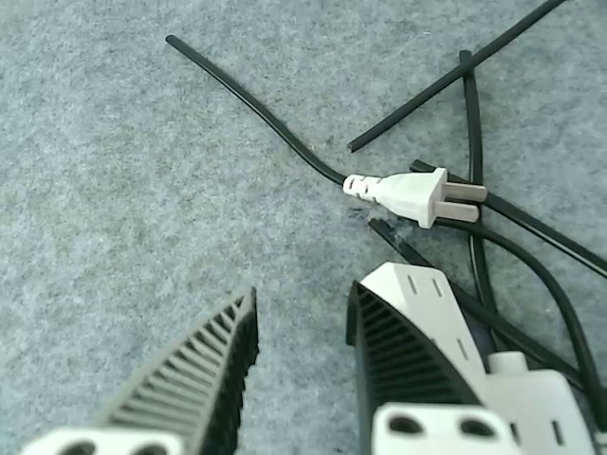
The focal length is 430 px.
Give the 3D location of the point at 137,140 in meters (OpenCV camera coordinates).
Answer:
(-0.081, -0.044, 0.212)

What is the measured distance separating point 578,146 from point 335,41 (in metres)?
0.118

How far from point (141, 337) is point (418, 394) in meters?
0.131

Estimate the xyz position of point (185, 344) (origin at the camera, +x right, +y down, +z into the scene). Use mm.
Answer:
(-28, 28, 103)

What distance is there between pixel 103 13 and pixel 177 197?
0.426ft

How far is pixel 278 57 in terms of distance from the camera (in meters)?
0.214

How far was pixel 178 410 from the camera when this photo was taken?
3.32 inches

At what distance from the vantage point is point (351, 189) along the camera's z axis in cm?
17.7

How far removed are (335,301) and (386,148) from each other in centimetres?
7.1

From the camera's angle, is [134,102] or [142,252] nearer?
[142,252]

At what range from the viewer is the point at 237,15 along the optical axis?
22.7cm

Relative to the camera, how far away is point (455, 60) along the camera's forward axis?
0.195 meters

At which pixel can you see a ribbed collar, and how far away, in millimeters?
[361, 187], 174 millimeters

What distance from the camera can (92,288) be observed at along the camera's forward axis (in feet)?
0.626

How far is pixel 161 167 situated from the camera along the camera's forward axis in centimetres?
20.5

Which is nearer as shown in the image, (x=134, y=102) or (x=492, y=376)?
(x=492, y=376)

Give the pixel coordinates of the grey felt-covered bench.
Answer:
(115, 190)

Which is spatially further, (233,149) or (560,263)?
(233,149)

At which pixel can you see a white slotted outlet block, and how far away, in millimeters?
[427, 289], 143 millimeters

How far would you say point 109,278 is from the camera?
191mm
